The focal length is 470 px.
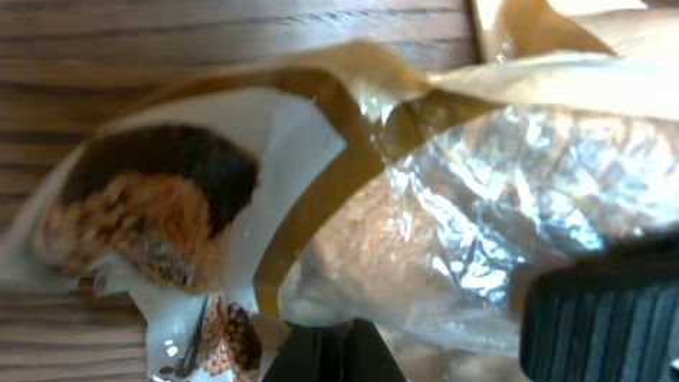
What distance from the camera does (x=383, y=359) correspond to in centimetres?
7.5

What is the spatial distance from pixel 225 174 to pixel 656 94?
3.19 inches

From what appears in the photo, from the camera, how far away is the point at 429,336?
0.095 m

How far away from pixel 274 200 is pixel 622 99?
65 mm

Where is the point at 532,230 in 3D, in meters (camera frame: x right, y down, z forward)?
(0.036, 0.007, 0.088)

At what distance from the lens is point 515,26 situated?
105 mm

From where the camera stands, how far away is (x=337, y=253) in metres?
0.083

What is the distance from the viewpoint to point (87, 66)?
3.49 inches

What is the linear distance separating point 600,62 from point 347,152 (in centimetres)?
5.2

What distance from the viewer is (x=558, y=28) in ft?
0.332

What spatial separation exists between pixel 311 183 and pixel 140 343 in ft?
0.193

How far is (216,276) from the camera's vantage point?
88mm

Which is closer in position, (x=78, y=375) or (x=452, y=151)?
(x=452, y=151)

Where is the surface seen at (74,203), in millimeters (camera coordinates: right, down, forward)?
(-49, 2, 85)

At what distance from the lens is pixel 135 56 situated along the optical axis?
0.296ft

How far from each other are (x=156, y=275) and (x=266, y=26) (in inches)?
2.15

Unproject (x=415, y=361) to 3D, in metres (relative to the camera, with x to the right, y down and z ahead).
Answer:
(0.016, 0.036, 0.101)

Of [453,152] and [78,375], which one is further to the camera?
[78,375]

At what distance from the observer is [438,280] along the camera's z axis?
0.088m

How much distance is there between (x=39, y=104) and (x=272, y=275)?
0.057 m
